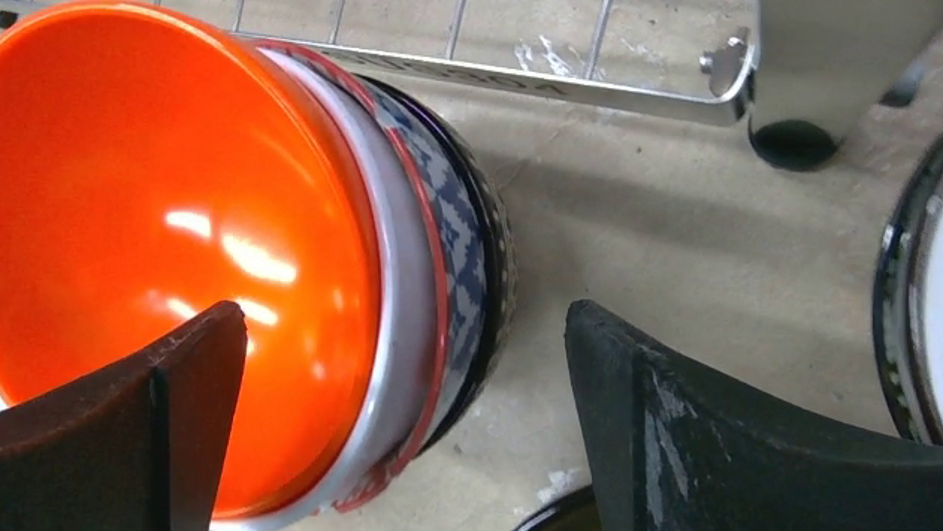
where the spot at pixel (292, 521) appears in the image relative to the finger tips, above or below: Below.
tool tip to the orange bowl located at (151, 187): 2.7 inches.
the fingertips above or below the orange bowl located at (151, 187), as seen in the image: Below.
